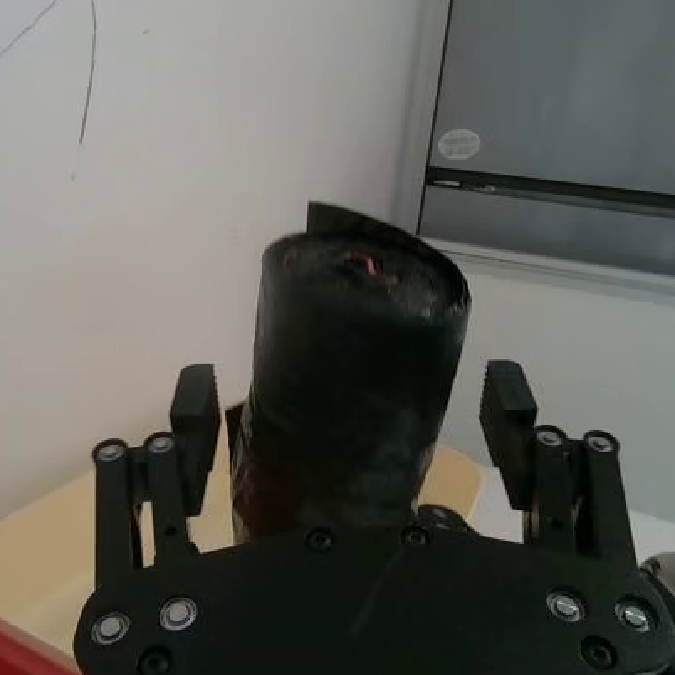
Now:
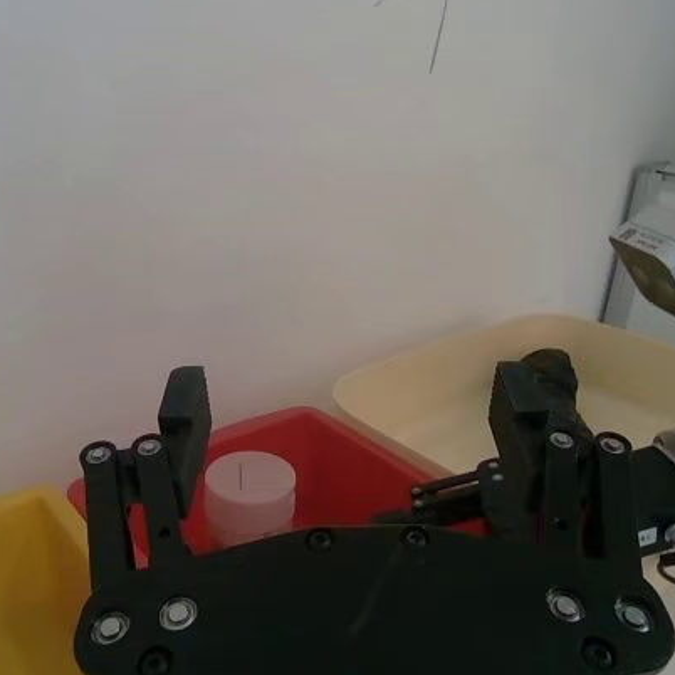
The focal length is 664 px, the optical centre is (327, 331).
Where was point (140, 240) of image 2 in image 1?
out of view
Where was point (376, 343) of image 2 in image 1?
[38, 471]
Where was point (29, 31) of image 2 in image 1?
out of view
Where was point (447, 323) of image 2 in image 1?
[134, 426]
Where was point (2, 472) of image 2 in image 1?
out of view
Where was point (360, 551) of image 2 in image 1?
on the gripper
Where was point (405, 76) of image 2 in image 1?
[42, 147]
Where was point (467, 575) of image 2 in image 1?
on the gripper
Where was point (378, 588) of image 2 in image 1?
on the gripper
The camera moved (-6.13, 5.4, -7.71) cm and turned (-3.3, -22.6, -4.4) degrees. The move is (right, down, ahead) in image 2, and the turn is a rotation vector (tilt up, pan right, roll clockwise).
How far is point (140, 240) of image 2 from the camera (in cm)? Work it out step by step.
Same point in image 1: out of view, so can't triangulate
Depth ~ 40.7 cm
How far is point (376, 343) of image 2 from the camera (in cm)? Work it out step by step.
Same point in image 1: (38, 471)
Lens distortion: small
With the camera's turn undone = (38, 471) rotated by (3.3, 22.6, 4.4) degrees = (310, 410)
Parallax in y = 410 - 343 = 67 px
Pixels from centre = 410 - 331 = 79 px
Depth = (focal length * move down - pixels from centre * move ahead) / parallax = (664 * 5.4 - 79 * (-7.71)) / 67 = (3585.6 - (-609.09)) / 67 = 4194.69 / 67 = 62.6 cm
